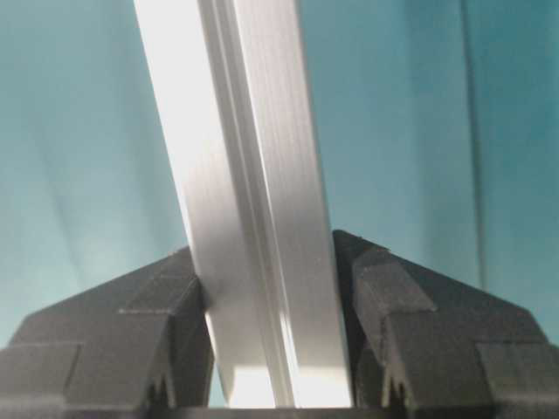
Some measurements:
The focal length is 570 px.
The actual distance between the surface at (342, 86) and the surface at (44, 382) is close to 37.0 cm.
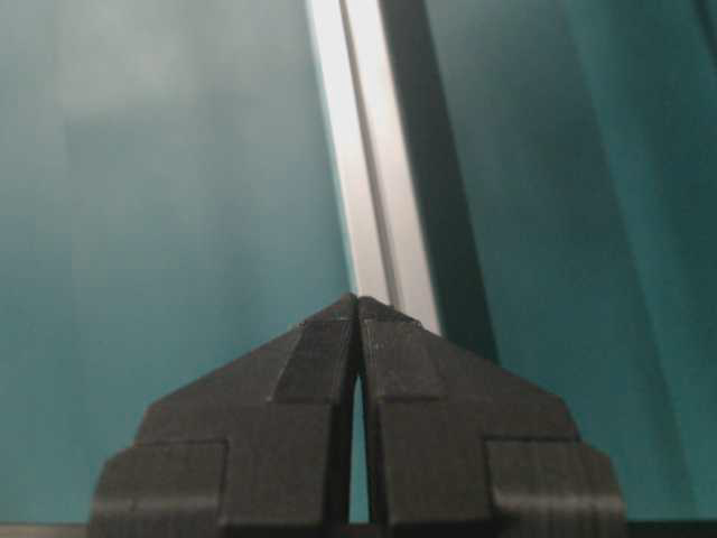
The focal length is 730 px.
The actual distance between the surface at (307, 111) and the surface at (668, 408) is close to 22.1 cm.
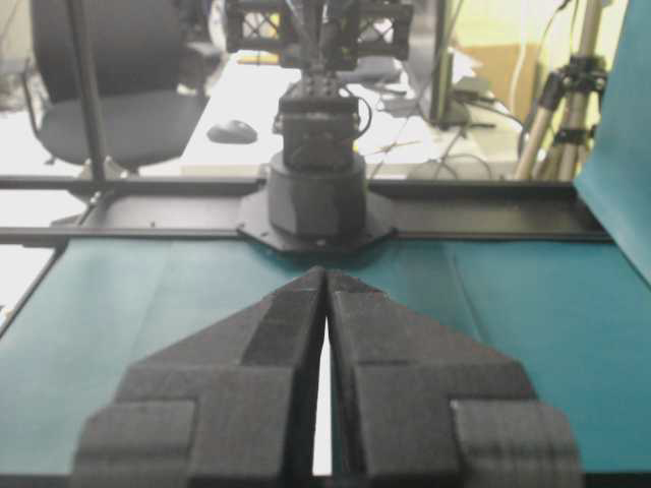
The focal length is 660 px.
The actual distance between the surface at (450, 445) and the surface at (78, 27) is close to 75.8 cm.
